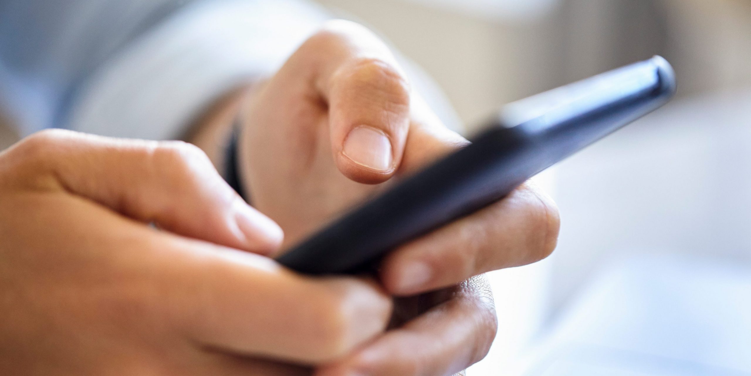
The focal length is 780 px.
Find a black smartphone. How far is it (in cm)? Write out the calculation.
Location: (488, 164)
Edge pixels: (296, 270), (671, 68)
Apparent span = sqrt((671 - 296)**2 + (270 - 68)**2) = 426 px
Real span ~ 12.3 cm
Distance from the camera = focal length * real span / apparent span = 780 * 12.3 / 426 = 22.5 cm
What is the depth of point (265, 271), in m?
0.227
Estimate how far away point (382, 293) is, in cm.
24.4
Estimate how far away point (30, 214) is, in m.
0.254
